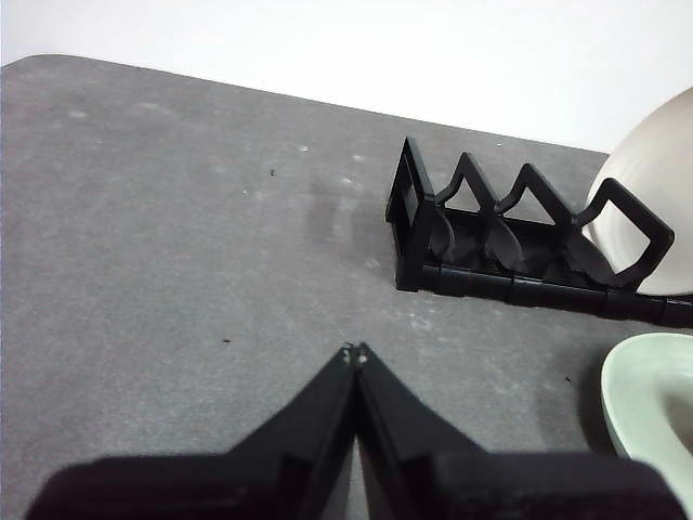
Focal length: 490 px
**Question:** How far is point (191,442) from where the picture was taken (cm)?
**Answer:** 23.2 cm

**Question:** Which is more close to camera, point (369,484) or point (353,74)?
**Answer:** point (369,484)

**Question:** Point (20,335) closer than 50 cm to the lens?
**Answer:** yes

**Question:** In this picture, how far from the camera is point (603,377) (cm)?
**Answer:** 28.9 cm

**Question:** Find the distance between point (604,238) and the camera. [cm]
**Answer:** 45.3 cm

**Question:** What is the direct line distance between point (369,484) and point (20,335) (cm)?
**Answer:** 24.3 cm

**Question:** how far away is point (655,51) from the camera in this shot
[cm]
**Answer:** 70.3 cm

